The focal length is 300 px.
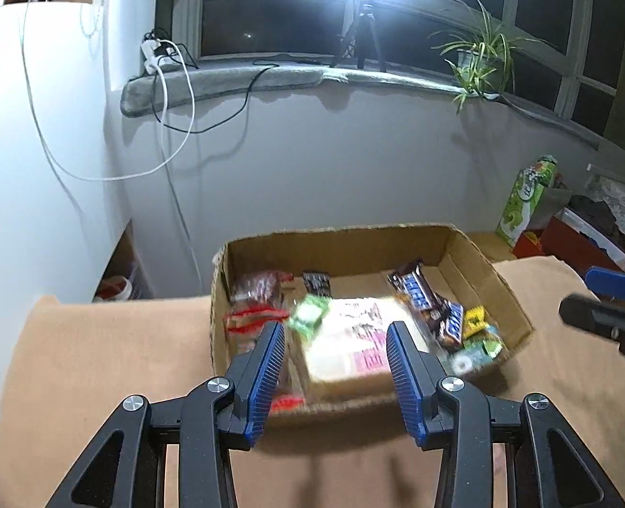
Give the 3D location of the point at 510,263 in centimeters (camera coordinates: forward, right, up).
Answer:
(37.1, 29.5, -1.4)

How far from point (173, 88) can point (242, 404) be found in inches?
23.71

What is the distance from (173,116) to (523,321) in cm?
66.1

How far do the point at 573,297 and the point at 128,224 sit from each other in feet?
2.636

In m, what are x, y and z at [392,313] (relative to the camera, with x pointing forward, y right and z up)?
(0.246, 0.068, -0.052)

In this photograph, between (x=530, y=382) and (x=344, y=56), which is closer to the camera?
(x=530, y=382)

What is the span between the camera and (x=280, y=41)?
1061mm

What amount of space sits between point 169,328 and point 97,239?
0.367m

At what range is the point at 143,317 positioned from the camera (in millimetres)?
269

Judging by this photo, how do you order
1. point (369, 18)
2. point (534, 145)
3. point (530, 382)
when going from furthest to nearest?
1. point (534, 145)
2. point (369, 18)
3. point (530, 382)

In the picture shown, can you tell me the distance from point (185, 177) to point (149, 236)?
0.651 ft

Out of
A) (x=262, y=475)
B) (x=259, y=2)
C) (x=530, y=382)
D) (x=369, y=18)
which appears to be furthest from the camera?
(x=259, y=2)

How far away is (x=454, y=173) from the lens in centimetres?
71.3

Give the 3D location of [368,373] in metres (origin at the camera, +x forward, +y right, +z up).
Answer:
(0.197, 0.039, -0.086)

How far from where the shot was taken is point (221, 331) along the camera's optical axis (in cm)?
21.6

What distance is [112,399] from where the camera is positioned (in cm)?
19.6

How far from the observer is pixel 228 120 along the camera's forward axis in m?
0.550

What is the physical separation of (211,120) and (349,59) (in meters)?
0.369

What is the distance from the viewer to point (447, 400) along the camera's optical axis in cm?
7.0

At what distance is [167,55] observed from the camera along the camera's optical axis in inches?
19.99

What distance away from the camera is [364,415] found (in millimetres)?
210

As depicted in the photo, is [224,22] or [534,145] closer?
[534,145]

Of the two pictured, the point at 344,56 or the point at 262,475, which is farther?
the point at 344,56
